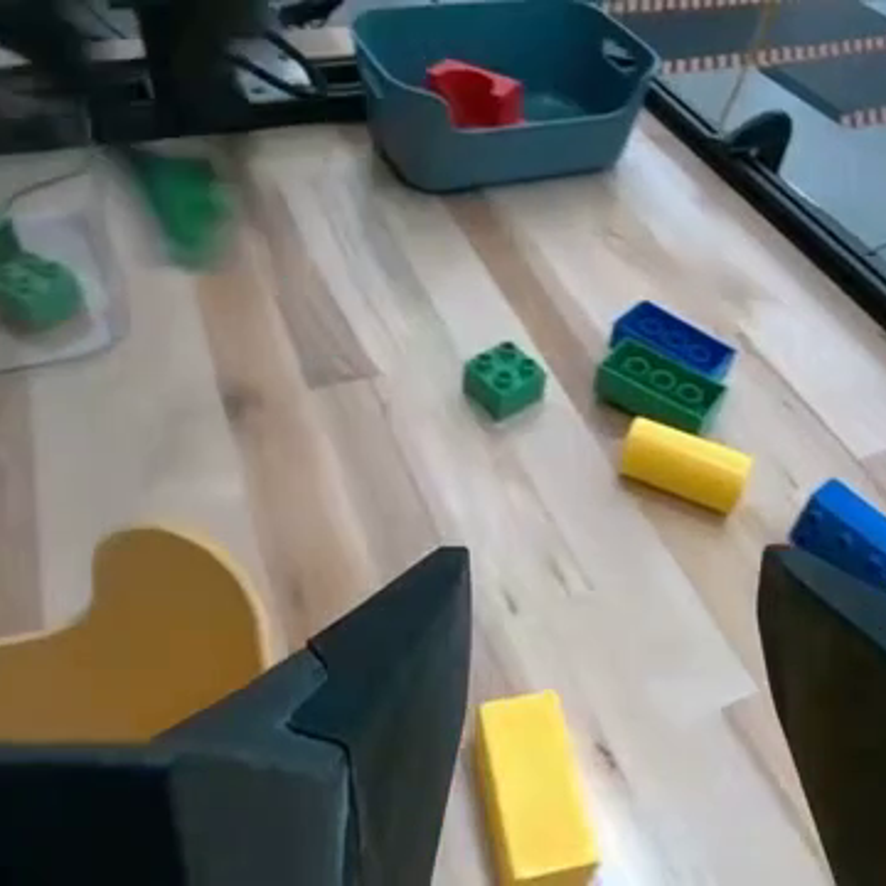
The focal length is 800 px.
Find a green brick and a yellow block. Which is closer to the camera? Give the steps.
Green brick: pixel (648, 382), depth ~ 43.7 cm
Yellow block: pixel (537, 820), depth ~ 26.1 cm
Depths: 26.1 < 43.7
Closer: yellow block
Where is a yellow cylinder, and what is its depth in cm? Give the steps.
Position in the image: (675, 458)
Opposite edges: (626, 444), (742, 486)
Span in the image = sqrt((742 - 626)**2 + (486 - 444)**2) = 123 px
Physical span ~ 5.9 cm
Depth = focal length * physical span / span in the image = 800 * 5.9 / 123 = 38.4 cm
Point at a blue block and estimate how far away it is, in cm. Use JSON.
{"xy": [845, 530], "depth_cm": 36.2}
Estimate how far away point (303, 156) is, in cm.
58.7
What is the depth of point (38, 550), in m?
0.34
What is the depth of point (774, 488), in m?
0.41
